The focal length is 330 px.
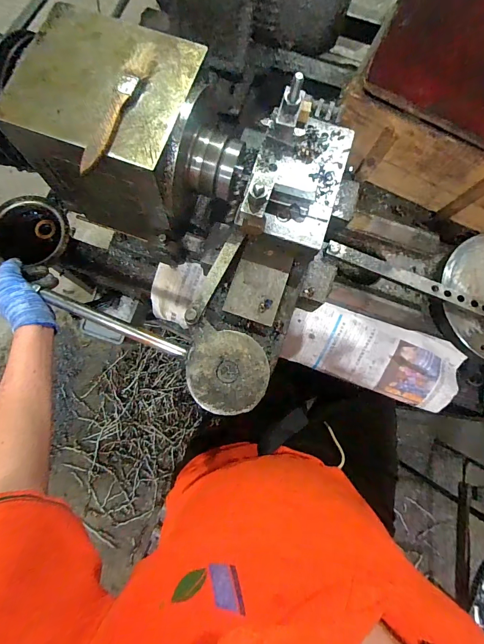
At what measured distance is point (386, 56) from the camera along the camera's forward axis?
426mm

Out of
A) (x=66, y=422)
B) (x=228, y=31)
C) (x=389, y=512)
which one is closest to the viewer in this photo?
(x=228, y=31)

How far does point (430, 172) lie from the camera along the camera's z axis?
0.565 m

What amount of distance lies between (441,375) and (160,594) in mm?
538

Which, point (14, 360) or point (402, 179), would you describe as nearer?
point (14, 360)

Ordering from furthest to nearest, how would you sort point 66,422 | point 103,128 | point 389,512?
point 66,422 > point 389,512 > point 103,128

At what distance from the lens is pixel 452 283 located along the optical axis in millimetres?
474

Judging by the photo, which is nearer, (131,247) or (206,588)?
(206,588)

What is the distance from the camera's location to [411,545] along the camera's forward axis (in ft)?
3.985

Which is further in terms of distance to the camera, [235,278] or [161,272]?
[161,272]

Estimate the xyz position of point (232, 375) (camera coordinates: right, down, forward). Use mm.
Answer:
(-13, 64, 407)

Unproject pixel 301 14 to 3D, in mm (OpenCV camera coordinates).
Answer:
(86, -447, 470)

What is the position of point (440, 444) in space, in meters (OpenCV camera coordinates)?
(0.734, 0.451, 1.302)

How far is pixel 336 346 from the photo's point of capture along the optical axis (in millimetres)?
577

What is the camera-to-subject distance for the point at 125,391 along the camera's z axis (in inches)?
47.42

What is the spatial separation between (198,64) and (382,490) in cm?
66.4

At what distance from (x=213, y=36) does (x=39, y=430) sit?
0.583 metres

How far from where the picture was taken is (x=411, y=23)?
382 millimetres

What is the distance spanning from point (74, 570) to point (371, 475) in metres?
0.500

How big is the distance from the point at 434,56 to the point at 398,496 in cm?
131.3

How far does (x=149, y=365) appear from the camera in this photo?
120.7 centimetres

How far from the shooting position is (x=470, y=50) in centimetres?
38.7

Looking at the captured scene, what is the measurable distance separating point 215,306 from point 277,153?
0.217m
